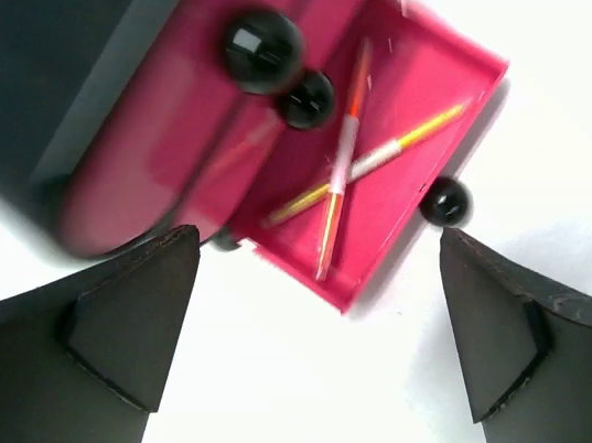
(1) From the jaws, how far left or right is the yellow pen at [423, 132]? Tell me briefly.
Solution: Probably 6.1 centimeters to the right.
(2) Which way is the pink-orange pen at [343, 157], left or right of the gripper jaws? Tell me briefly.
Solution: Confirmed: right.
(3) How much left-right adjustment before the fingers are lined up with the open drawer at [429, 74]? Tell me briefly.
Solution: Maybe 6.7 centimeters to the right.
